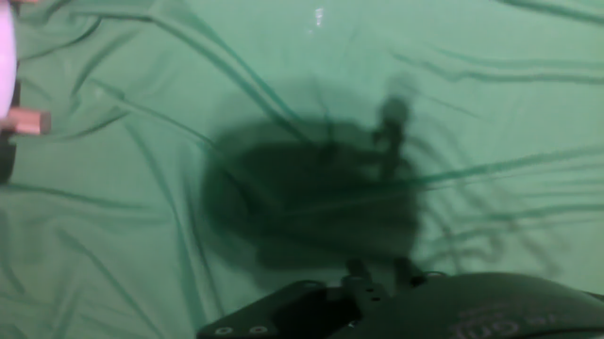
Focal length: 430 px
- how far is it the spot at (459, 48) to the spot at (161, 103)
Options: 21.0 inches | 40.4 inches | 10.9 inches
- 10.9 inches
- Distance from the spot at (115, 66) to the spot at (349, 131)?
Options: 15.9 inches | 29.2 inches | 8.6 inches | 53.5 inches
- 8.6 inches
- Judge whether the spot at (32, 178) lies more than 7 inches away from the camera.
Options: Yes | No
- Yes
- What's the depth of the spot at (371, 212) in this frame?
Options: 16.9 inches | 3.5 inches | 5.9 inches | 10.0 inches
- 16.9 inches
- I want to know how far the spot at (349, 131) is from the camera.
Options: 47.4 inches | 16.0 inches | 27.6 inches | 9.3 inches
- 16.0 inches
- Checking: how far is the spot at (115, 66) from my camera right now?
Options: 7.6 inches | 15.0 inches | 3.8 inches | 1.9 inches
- 15.0 inches
